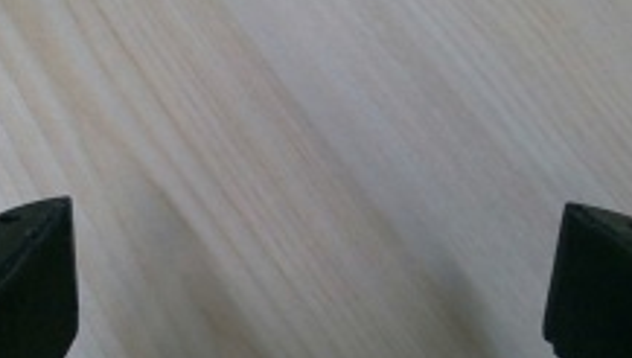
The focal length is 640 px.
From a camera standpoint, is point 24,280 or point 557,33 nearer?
point 24,280

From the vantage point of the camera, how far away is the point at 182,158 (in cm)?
12.8

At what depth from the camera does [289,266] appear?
0.12 m

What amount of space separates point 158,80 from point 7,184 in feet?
0.12

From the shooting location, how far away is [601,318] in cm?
8.6

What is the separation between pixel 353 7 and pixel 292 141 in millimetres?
33

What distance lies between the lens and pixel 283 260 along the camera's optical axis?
0.12 meters

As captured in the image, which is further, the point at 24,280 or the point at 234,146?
the point at 234,146

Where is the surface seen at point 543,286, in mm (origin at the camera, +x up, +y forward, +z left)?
(-21, 125, -43)

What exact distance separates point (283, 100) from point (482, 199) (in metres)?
0.04

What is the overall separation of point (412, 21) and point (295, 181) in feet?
0.14

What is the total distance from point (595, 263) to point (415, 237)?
4.3 centimetres

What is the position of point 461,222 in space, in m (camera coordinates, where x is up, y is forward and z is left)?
(-0.009, 0.127, -0.028)

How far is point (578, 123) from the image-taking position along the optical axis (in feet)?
0.44

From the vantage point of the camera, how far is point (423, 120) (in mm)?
132

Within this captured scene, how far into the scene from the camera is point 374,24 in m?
0.14

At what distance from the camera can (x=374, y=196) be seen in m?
0.13

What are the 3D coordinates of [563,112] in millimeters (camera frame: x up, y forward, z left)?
(14, 134, -49)

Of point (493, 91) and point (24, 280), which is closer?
point (24, 280)

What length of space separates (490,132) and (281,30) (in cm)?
4.8

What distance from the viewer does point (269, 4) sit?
137 mm
